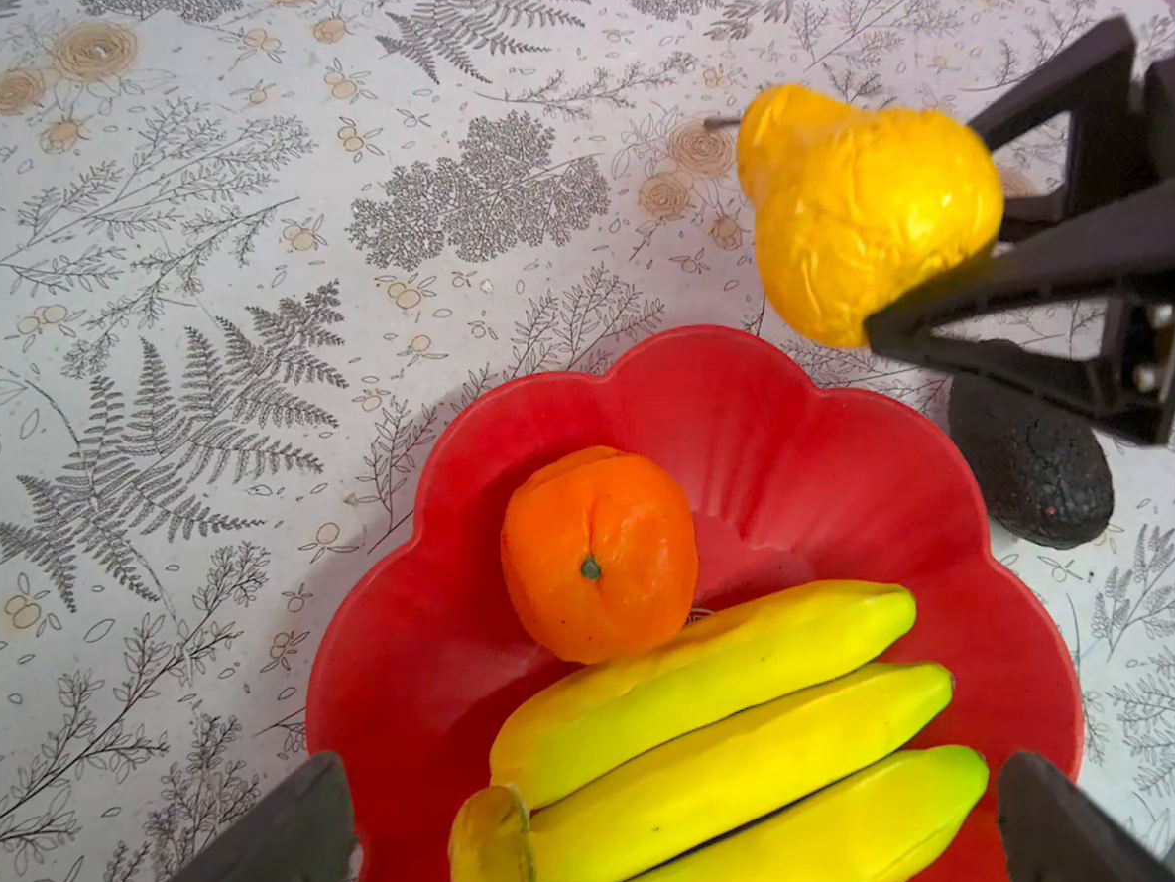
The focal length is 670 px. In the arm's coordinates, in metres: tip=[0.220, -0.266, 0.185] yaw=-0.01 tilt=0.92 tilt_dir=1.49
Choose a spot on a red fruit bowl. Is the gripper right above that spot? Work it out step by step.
Red fruit bowl: pixel (830, 484)
Going straight down, the gripper lands at: (640, 766)
Gap right in the image ≈ 0.077 m
Gap up in the image ≈ 0.096 m
Image right, in the arm's axes = (cos(yaw), sin(yaw)) = (cos(-0.01), sin(-0.01)) = (1.000, -0.010)
Image up, in the arm's axes = (-sin(yaw), cos(yaw)) = (0.010, 1.000)
Move = gap right × image right + gap up × image up = 0.077 × (1.000, -0.010) + 0.096 × (0.010, 1.000) = (0.078, 0.095) m
Goal = tip + move = (0.220, -0.266) + (0.078, 0.095) = (0.298, -0.171) m
Distance to move = √(0.078² + 0.095²) = 0.123 m
Lined up (within 0.02 m)? 0.123 ≥ 0.02, so no
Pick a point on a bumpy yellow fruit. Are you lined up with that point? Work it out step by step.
Bumpy yellow fruit: pixel (877, 194)
Going straight down, the gripper lands at: (640, 766)
Gap right in the image ≈ 0.050 m
Gap up in the image ≈ 0.118 m
Image right, in the arm's axes = (cos(yaw), sin(yaw)) = (cos(-0.01), sin(-0.01)) = (1.000, -0.010)
Image up, in the arm's axes = (-sin(yaw), cos(yaw)) = (0.010, 1.000)
Move = gap right × image right + gap up × image up = 0.050 × (1.000, -0.010) + 0.118 × (0.010, 1.000) = (0.051, 0.117) m
Goal = tip + move = (0.220, -0.266) + (0.051, 0.117) = (0.271, -0.149) m
Distance to move = √(0.051² + 0.117²) = 0.128 m
Lined up (within 0.02 m)? 0.128 ≥ 0.02, so no
